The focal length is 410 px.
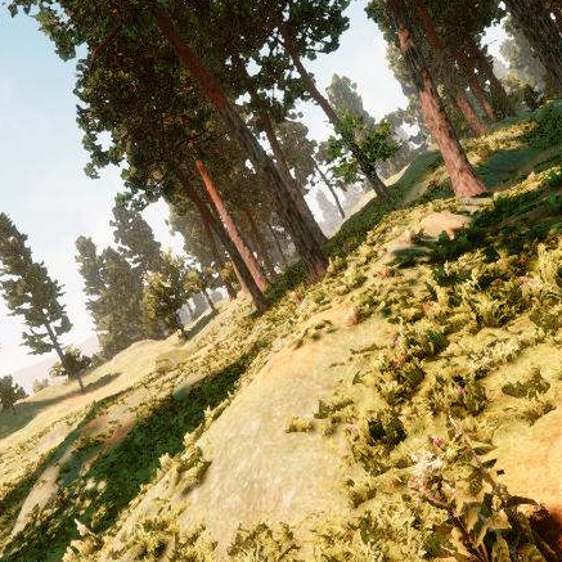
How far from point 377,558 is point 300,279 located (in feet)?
76.0

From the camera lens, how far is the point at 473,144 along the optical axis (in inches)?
1205

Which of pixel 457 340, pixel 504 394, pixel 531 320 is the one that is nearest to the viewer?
pixel 504 394

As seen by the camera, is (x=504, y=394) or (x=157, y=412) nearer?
(x=504, y=394)

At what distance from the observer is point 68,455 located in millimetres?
19336

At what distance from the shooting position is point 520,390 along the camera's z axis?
3.53m

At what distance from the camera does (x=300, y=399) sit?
16.2 feet

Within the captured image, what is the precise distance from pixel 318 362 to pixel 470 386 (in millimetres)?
2244

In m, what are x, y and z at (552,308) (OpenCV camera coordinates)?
(2.84, 0.28, 4.41)

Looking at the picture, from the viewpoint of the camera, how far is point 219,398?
15116mm

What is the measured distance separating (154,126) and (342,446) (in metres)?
26.4

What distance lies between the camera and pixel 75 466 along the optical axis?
17.8 m

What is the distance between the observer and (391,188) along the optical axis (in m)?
33.5

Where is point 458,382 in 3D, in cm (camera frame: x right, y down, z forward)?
(167, 95, 397)

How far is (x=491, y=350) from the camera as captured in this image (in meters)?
4.15

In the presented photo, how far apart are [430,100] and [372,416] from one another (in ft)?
48.4

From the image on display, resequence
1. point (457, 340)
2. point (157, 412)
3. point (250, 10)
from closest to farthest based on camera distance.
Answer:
point (457, 340) < point (157, 412) < point (250, 10)

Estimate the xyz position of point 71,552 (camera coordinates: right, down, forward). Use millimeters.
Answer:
(-4449, 5736, 8889)

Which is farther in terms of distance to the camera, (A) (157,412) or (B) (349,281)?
(A) (157,412)

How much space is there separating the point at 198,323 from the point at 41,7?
35529mm

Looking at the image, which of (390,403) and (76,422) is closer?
(390,403)

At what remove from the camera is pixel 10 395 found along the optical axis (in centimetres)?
4355

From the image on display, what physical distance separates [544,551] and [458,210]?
37.7ft
